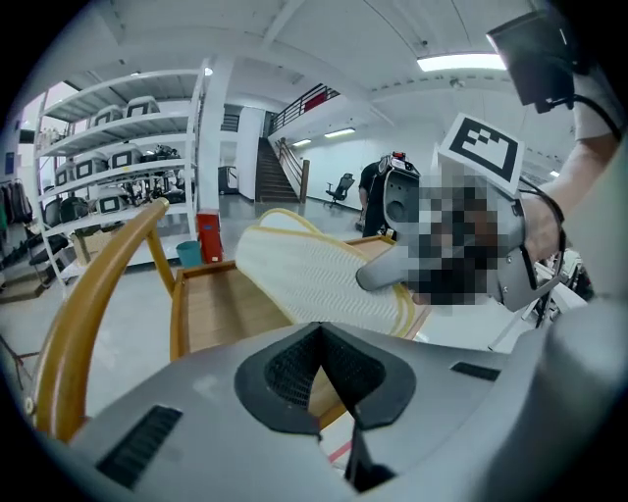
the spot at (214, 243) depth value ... 130.3 centimeters
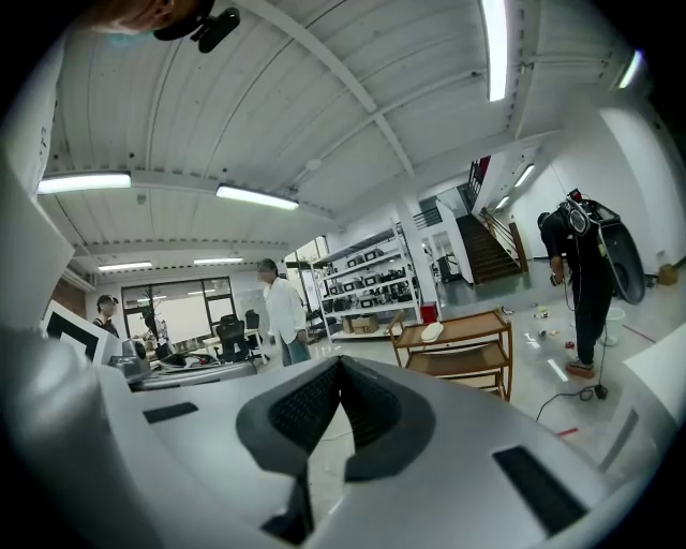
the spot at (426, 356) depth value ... 105.9 centimeters
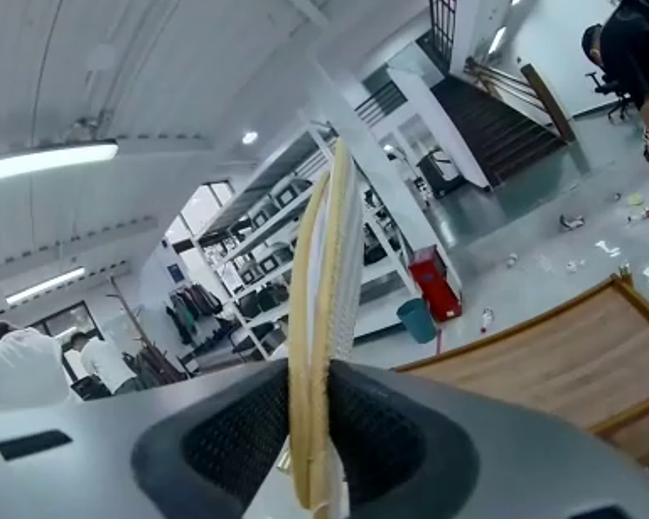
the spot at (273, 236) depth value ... 298.8 centimeters
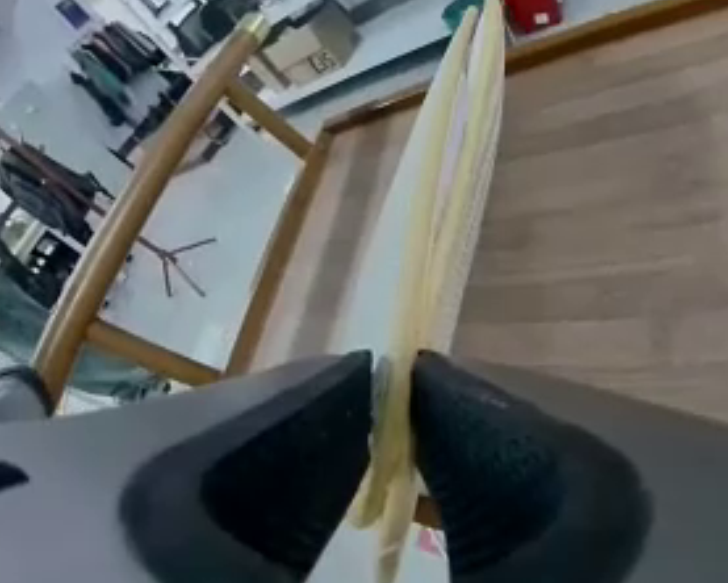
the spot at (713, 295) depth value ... 13.4 centimeters
